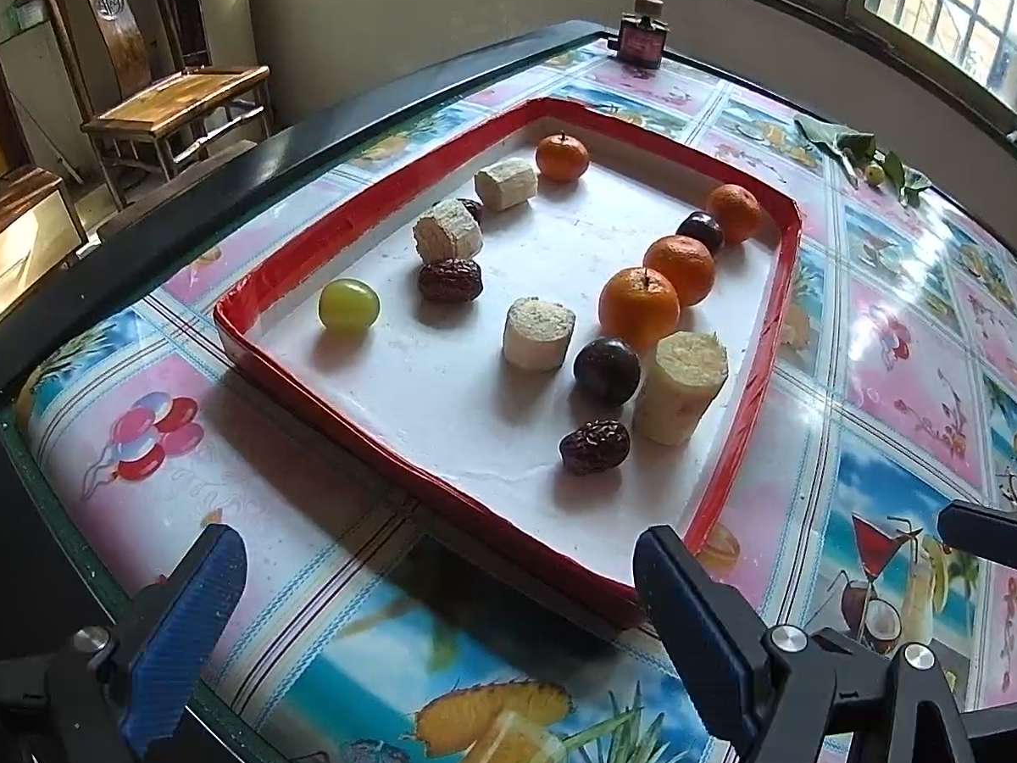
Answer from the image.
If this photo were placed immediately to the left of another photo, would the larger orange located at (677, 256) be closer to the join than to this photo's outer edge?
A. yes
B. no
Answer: A.
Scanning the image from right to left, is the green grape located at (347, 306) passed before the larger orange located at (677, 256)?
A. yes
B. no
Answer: B.
